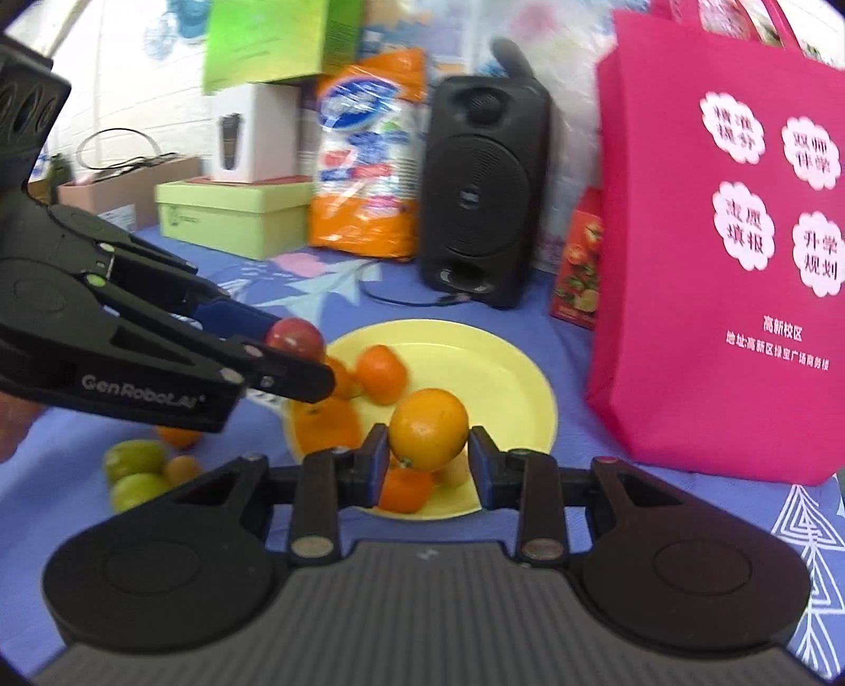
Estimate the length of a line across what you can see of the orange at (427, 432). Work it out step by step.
True size ≈ 2.9 cm
Endpoints: (415, 469), (441, 390)
Size in pixels = √((441 - 415)² + (469 - 390)²) = 83 px
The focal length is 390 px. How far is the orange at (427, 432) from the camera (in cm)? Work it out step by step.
Depth = focal length × true size / size in pixels = 390 × 2.9 / 83 = 13.6 cm
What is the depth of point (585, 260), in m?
0.342
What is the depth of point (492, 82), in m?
0.301
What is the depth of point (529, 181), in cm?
32.5
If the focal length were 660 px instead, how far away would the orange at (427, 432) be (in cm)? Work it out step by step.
Depth = focal length × true size / size in pixels = 660 × 2.9 / 83 = 23.1 cm
